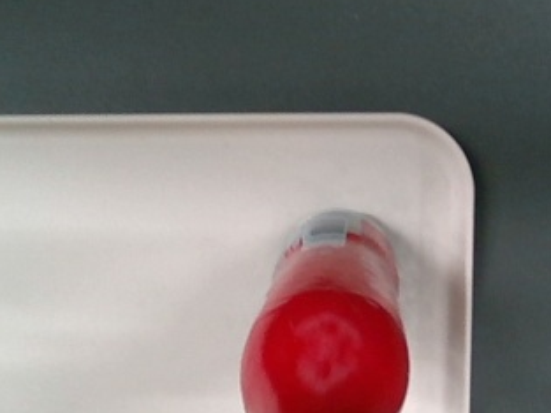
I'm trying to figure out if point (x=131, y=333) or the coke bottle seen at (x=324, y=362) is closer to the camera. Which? coke bottle seen at (x=324, y=362)
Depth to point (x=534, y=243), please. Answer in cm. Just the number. 29.9
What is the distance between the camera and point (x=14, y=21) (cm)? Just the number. 32.9
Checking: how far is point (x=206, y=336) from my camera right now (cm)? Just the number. 32.2
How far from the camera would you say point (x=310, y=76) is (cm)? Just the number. 31.0
